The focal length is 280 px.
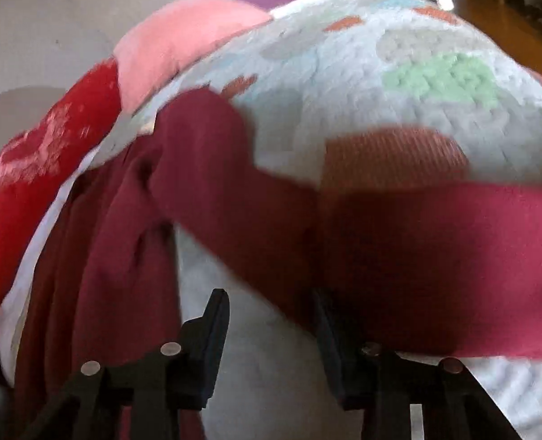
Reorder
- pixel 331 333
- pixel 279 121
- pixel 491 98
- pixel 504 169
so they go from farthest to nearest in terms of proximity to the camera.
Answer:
pixel 279 121, pixel 491 98, pixel 504 169, pixel 331 333

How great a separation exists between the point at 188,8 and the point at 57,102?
22.20 inches

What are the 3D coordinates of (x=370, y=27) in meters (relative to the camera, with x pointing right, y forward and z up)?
(0.120, 0.256, 0.232)

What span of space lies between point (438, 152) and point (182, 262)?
17.8 centimetres

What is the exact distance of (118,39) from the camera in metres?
1.770

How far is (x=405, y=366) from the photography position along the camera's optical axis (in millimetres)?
65

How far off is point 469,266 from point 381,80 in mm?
167

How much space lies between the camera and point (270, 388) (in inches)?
4.31

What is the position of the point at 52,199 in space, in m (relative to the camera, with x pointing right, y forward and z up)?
(-0.562, 0.543, 0.055)

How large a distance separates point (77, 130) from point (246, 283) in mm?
752

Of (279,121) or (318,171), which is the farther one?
(279,121)

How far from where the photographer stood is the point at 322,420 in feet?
0.297

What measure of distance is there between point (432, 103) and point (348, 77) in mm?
87

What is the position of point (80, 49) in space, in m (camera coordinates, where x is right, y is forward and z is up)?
(-1.569, 1.541, 1.427)

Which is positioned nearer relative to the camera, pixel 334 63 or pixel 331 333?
pixel 331 333

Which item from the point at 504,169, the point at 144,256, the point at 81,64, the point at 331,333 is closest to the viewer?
the point at 331,333

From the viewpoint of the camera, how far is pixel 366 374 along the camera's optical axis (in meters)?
0.066

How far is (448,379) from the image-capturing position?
0.056 meters

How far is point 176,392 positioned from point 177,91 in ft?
1.760

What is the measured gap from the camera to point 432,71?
0.165 metres

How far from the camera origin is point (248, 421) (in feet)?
0.340

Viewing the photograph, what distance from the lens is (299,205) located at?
155mm

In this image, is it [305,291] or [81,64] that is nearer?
[305,291]
